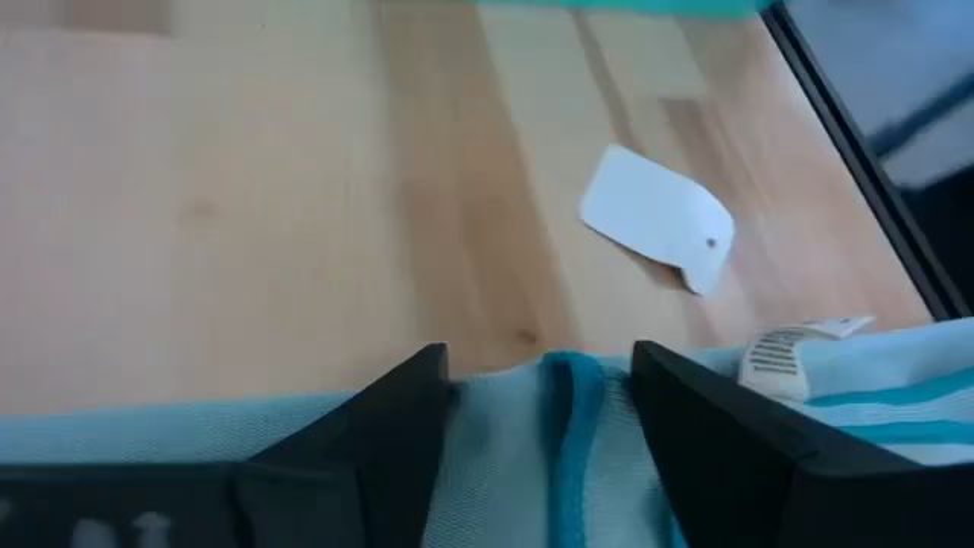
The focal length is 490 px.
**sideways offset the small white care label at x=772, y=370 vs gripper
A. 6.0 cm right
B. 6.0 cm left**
A. 6.0 cm right

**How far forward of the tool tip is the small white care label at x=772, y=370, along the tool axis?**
1.2 cm

